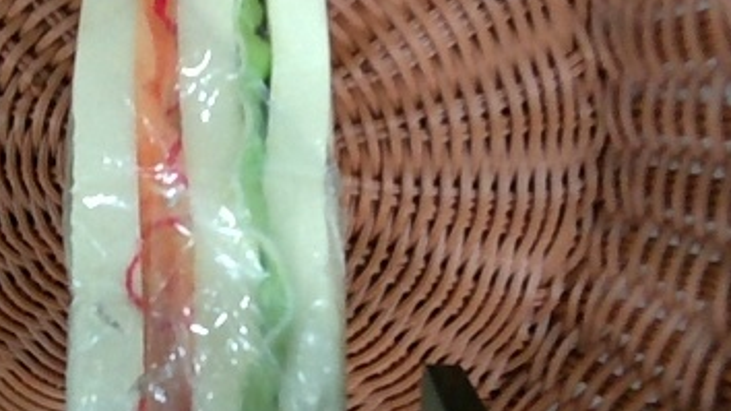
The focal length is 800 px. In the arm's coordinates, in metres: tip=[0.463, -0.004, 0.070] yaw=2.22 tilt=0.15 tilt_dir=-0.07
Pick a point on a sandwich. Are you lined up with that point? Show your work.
Sandwich: pixel (195, 296)
Spot straight below the gripper: (191, 376)
Error right in the picture ≈ 0.004 m
Error up in the picture ≈ 0.028 m
Picture right, in the arm's axes = (cos(yaw), sin(yaw)) = (cos(2.22), sin(2.22)) = (-0.605, 0.797)
Picture up, in the arm's axes = (-sin(yaw), cos(yaw)) = (-0.797, -0.605)
Move = error right · picture right + error up · picture up = 0.004 · (-0.605, 0.797) + 0.028 · (-0.797, -0.605) = (-0.025, -0.014) m
Target = tip + move = (0.463, -0.004) + (-0.025, -0.014) = (0.438, -0.018) m
Length of the move = √((-0.025)² + (-0.014)²) = 0.029 m
Lined up (within 0.02 m)? 0.029 ≥ 0.02, so no
